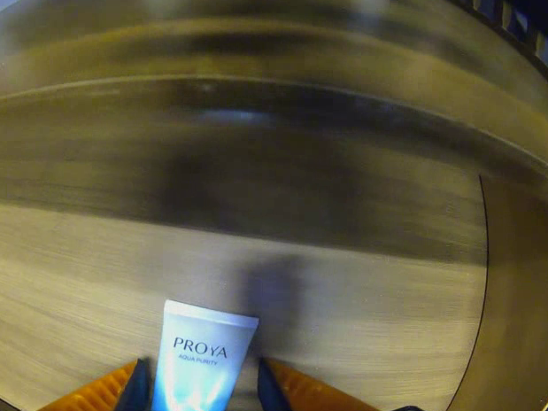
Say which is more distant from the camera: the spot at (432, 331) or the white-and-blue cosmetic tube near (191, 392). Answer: That would be the spot at (432, 331).
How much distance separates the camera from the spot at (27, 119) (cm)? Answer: That's 17.9 cm.
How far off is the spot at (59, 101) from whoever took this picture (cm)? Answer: Approximately 18.7 cm.
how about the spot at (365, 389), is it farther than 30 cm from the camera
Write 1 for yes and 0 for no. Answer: 0
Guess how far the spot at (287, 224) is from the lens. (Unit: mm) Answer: Its depth is about 171 mm.
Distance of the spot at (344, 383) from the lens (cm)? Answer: 14.0 cm, roughly.
